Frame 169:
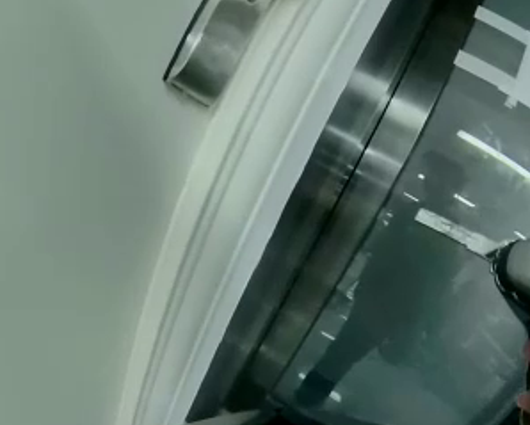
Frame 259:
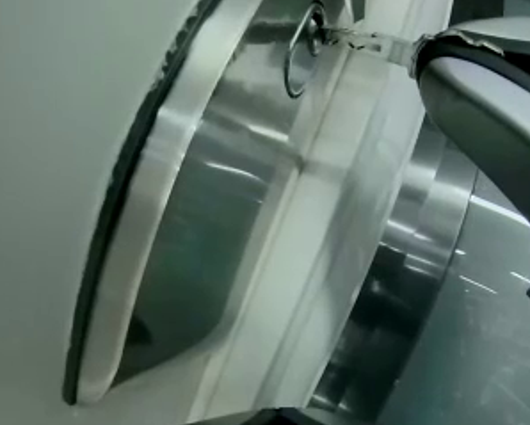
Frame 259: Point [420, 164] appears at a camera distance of 19.1 inches.
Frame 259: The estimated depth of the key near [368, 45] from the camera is 3.4 inches.
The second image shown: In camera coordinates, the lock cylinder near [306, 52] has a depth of 3.7 inches.
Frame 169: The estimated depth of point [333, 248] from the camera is 25.8 inches.
